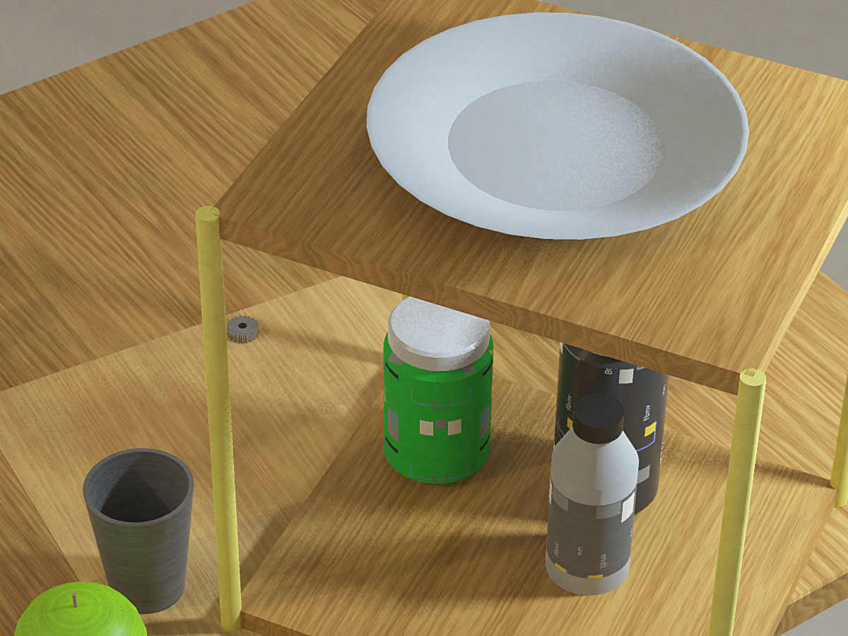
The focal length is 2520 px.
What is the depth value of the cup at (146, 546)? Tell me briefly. It's about 1.51 meters away.
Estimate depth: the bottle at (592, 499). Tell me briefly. Approximately 1.50 meters.
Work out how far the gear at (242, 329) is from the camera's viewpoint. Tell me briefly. The gear at (242, 329) sits about 1.75 meters away.
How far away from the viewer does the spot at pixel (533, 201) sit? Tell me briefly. Depth: 1.34 meters.
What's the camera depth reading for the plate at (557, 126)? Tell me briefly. 1.40 meters from the camera.
